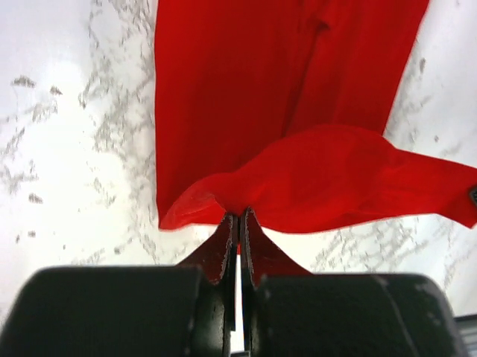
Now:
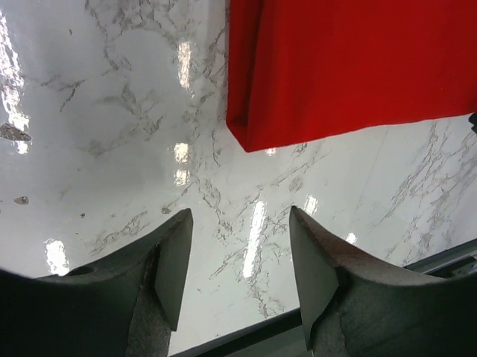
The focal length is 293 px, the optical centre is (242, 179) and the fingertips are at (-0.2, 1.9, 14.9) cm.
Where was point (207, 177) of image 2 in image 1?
[146, 235]
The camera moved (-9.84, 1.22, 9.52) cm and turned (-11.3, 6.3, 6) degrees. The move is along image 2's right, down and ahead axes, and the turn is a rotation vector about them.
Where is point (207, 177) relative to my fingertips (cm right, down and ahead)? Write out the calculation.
Same point in image 1: (146, 235)
Lens distortion: small
With the camera's turn undone = (146, 235) rotated by (11.3, -6.3, -6) degrees = (115, 189)
Shift in x = 115 - 207 = -92 px
Pixels from centre = 115 - 242 = -127 px
Depth = (focal length * move right - pixels from centre * move ahead) / shift = (293 * (-9.84) - (-127) * 9.52) / (-92) = (-2883.12 - (-1209.04)) / (-92) = -1674.08 / (-92) = 18.2 cm
Right of the camera = (x - centre x) * depth / focal length = (207 - 242) * 18.2 / 293 = -2.2 cm
Down from the camera = (y - centre y) * depth / focal length = (177 - 179) * 18.2 / 293 = -0.1 cm
Offset = (right, down, depth) - fingertips = (-2.2, -0.1, 18.2) - (-0.2, 1.9, 14.9) = (-2.0, -2.0, 3.3) cm
Would the fingertips close on that exact spot? no
